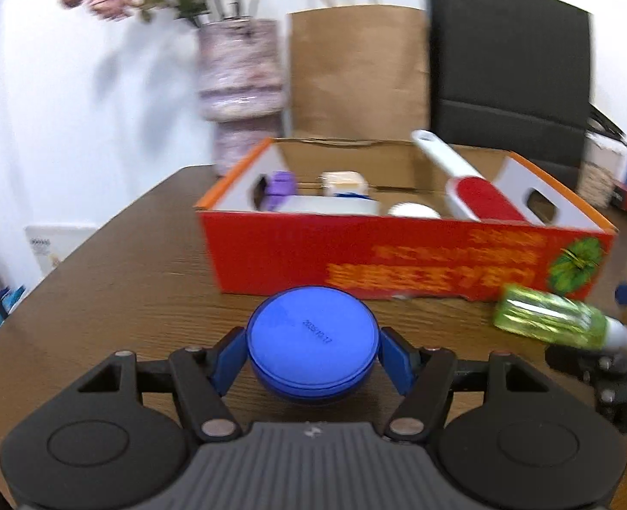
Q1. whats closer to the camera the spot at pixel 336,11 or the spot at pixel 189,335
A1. spot at pixel 189,335

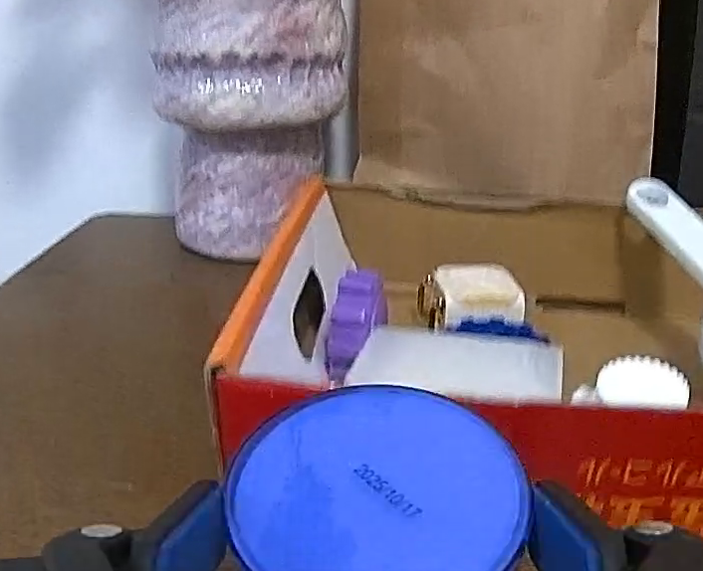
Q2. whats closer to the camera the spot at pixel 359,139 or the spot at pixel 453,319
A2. spot at pixel 453,319

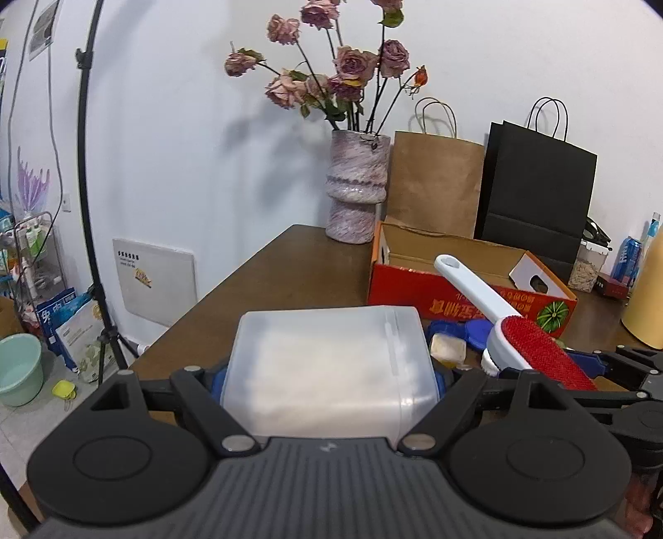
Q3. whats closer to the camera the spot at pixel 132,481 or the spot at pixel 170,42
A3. spot at pixel 132,481

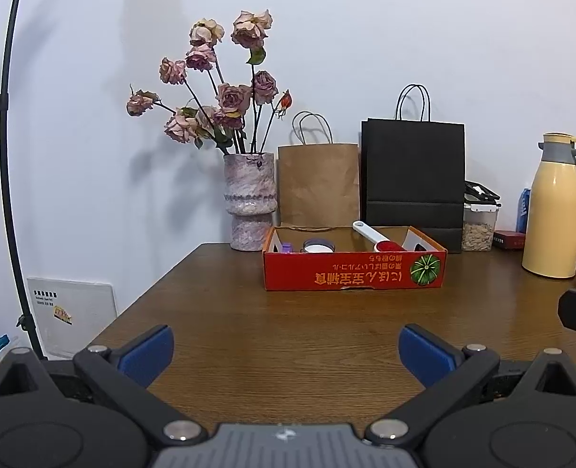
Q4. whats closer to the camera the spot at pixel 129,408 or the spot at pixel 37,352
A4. spot at pixel 129,408

